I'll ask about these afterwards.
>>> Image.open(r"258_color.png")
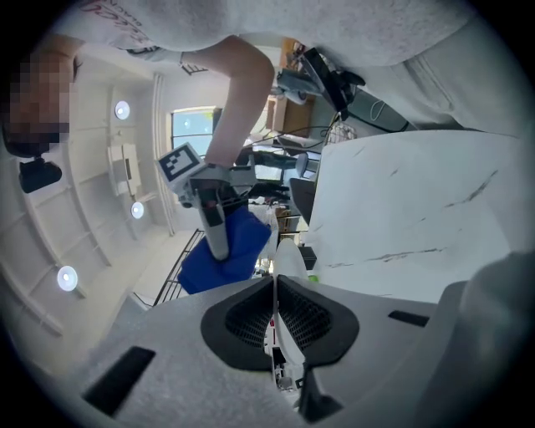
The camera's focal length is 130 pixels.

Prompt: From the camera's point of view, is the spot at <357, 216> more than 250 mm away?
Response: Yes.

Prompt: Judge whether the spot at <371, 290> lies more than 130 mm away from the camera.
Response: Yes.

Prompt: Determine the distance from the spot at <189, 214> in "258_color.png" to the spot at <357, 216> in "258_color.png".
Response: About 5882 mm, straight-line.

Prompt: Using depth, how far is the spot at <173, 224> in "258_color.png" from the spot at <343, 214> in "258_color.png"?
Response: Estimated: 6265 mm.

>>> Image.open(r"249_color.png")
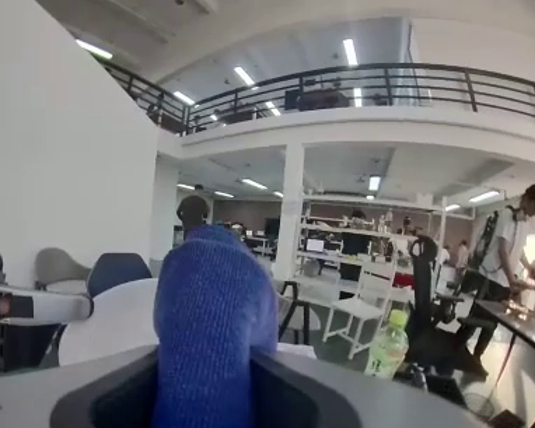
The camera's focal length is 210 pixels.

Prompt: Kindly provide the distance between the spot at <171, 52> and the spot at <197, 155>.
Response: About 3540 mm apart.

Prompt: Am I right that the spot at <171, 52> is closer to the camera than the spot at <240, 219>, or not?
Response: Yes.

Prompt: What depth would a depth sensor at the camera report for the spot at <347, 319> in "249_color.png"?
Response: Its depth is about 2604 mm.

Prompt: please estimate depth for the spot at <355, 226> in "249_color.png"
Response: I'd estimate 3053 mm.

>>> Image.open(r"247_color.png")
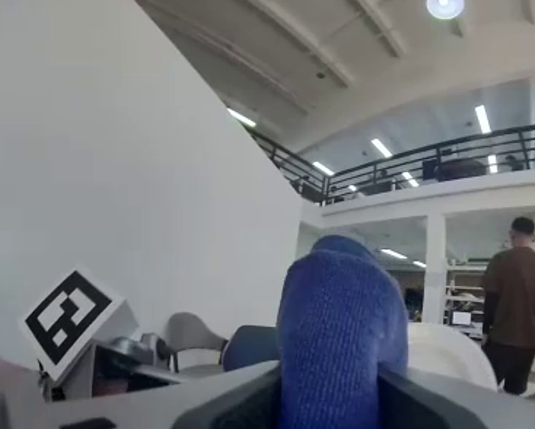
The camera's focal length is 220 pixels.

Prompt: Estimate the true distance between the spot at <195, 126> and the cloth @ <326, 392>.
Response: Somewhere around 2067 mm.

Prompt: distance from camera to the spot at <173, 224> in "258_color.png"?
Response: That's 4695 mm.

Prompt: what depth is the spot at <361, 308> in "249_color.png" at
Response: Looks like 1891 mm.

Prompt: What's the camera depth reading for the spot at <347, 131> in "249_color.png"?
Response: About 2946 mm.

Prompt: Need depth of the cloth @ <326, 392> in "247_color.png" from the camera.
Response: That's 70 mm.

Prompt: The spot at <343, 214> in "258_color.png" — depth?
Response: Around 400 mm.

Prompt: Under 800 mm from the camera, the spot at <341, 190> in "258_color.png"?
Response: Yes.

